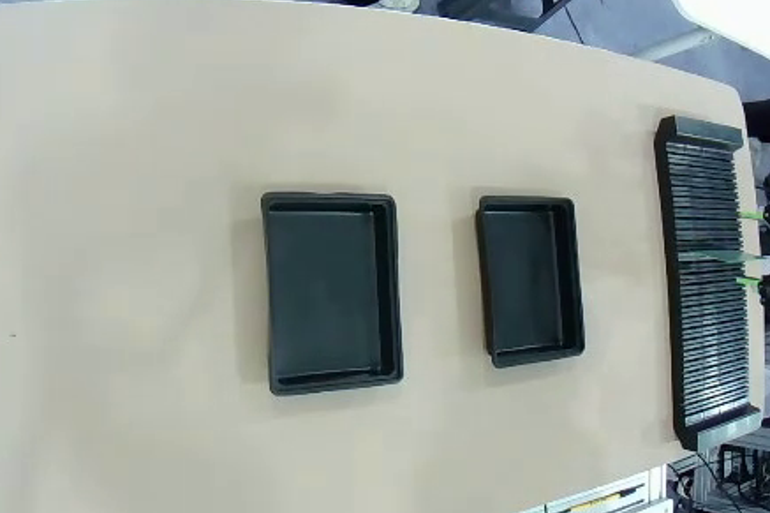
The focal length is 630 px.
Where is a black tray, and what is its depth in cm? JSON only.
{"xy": [330, 240], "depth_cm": 62.9}
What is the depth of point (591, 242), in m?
0.778
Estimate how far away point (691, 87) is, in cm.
86.1
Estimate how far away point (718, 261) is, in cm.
86.8
